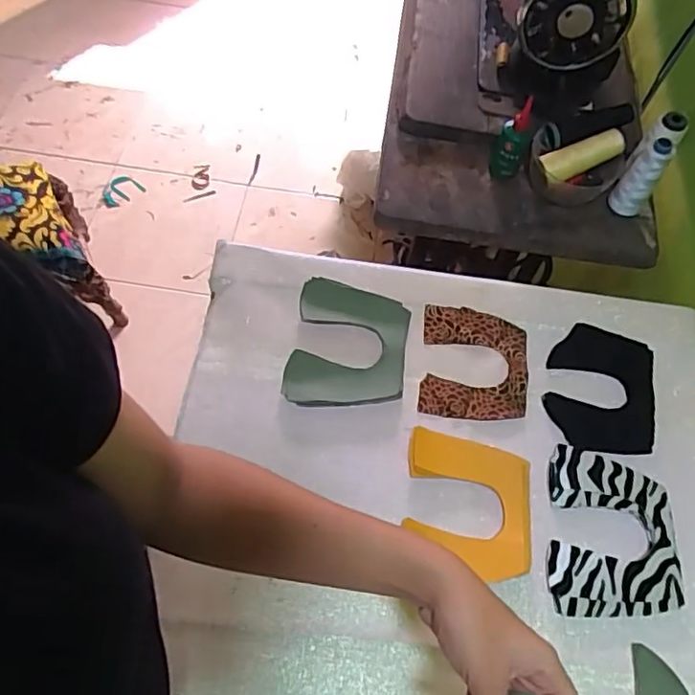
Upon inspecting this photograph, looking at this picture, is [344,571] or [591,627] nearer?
[344,571]

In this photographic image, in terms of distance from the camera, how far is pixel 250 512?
391 mm

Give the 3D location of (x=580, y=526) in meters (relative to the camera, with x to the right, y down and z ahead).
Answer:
(0.238, 0.183, 0.611)

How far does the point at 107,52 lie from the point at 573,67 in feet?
6.035

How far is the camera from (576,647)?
562mm

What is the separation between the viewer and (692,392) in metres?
0.709

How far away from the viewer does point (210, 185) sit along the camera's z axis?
1848 millimetres

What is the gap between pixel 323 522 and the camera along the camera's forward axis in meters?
0.390

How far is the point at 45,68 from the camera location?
6.731 feet

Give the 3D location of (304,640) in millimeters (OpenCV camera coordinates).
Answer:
(-39, 270, 551)

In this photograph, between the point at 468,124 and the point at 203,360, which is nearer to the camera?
the point at 203,360

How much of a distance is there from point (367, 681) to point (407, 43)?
0.908 m

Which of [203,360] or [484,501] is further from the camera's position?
[203,360]

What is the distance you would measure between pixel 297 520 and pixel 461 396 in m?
0.341

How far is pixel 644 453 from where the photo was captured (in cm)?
66.1

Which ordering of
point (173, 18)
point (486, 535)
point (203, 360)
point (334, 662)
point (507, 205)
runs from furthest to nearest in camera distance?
point (173, 18) → point (507, 205) → point (203, 360) → point (486, 535) → point (334, 662)

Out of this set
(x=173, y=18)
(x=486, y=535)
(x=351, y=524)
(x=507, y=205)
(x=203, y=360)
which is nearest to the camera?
(x=351, y=524)

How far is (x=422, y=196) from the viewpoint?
0.839m

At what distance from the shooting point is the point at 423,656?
1.800 ft

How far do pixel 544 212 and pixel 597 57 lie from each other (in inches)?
8.73

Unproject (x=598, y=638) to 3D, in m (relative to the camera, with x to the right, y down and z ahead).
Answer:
(0.238, 0.275, 0.566)

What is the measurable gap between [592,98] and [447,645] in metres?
0.823

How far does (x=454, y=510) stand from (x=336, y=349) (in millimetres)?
219
